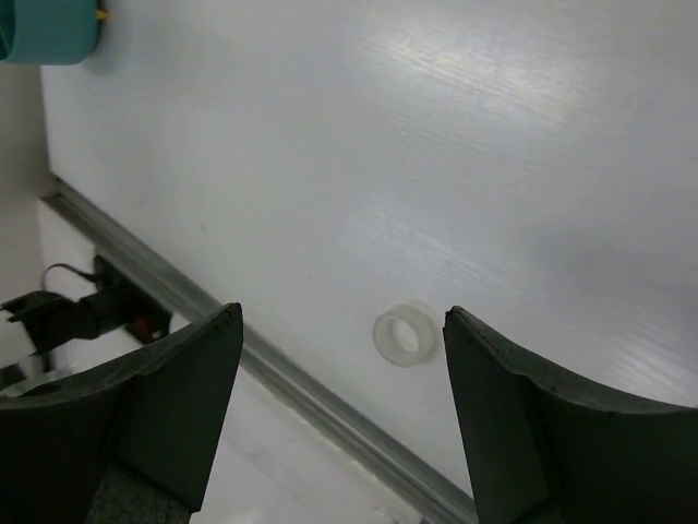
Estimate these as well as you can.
the point at (x=665, y=203) distance from viewpoint (cm): 24.6
farther object (the point at (x=490, y=78) | the point at (x=62, y=185)): point at (x=62, y=185)
closest to lens, the point at (x=158, y=70) or the point at (x=443, y=33): point at (x=443, y=33)
the point at (x=364, y=173) distance from the point at (x=609, y=380) (cm): 23.7
farther item, the point at (x=364, y=173) vs the point at (x=609, y=380): point at (x=364, y=173)
3D dist the point at (x=490, y=78) to the point at (x=158, y=70) (cm): 37.7
